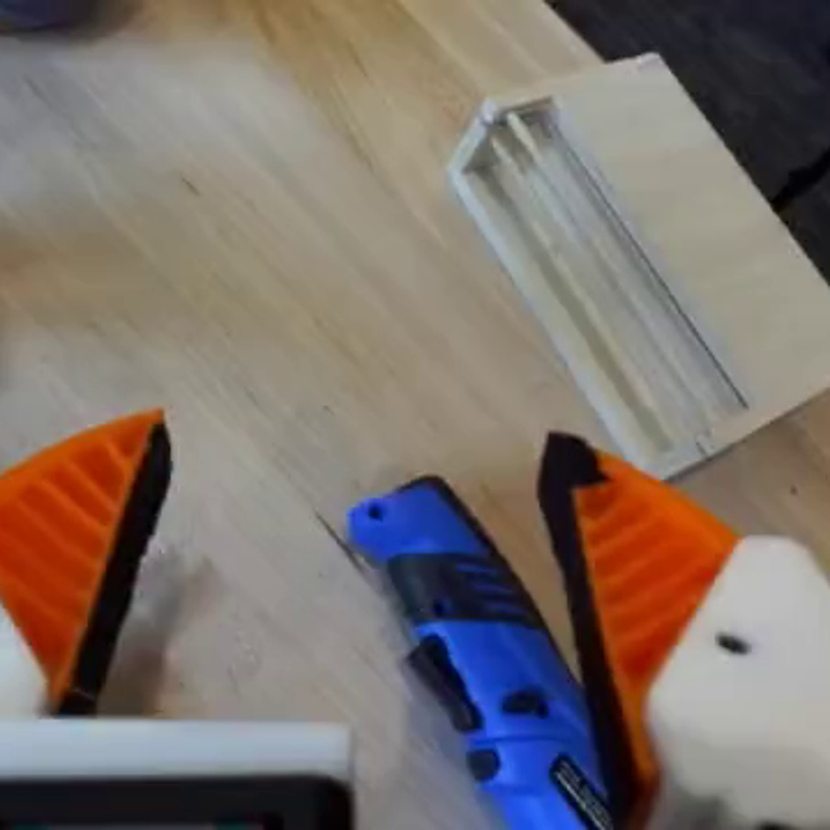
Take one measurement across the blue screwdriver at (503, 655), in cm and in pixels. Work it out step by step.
Real span ≈ 4.7 cm
Endpoints: (434, 695), (548, 630)
Apparent span = √((548 - 434)² + (695 - 630)²) = 131 px
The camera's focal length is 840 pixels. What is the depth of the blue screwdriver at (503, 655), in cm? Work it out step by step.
Depth = focal length · real span / apparent span = 840 · 4.7 / 131 = 30.1 cm
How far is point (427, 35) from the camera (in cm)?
46.0
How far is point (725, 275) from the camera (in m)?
0.375
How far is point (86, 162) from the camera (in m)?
0.373
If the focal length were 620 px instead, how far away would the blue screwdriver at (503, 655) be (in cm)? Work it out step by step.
Depth = focal length · real span / apparent span = 620 · 4.7 / 131 = 22.2 cm
